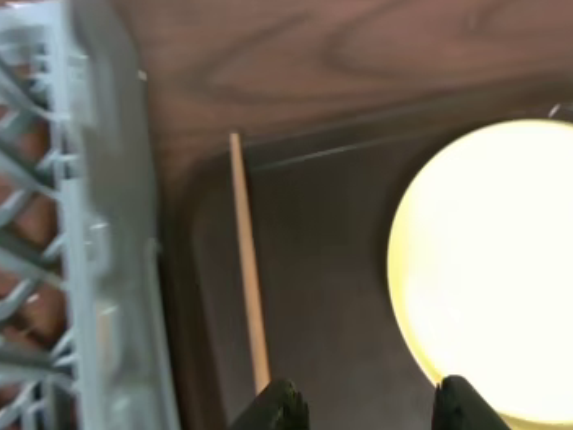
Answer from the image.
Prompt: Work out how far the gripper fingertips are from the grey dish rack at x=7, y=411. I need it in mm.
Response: 234 mm

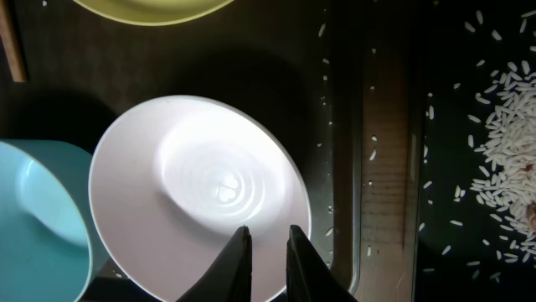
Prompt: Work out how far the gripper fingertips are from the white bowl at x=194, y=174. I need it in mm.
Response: 100 mm

